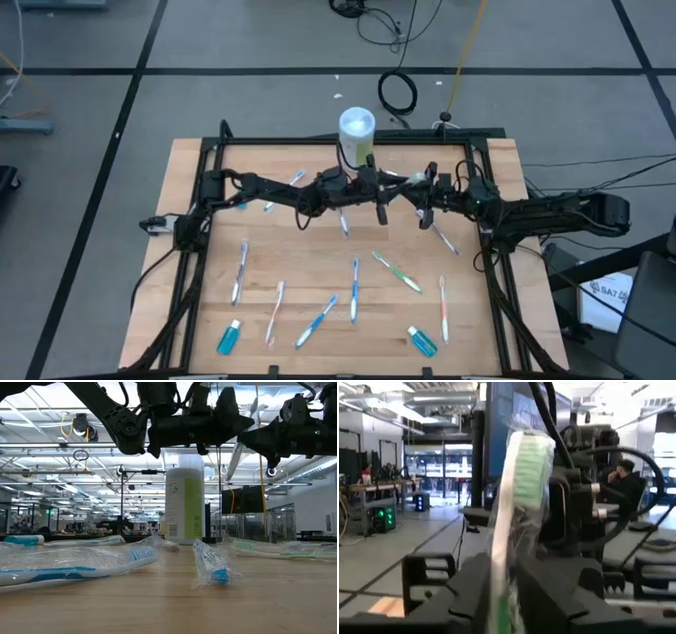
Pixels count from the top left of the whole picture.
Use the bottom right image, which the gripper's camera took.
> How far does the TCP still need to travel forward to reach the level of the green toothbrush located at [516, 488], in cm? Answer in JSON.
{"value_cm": 1.0}
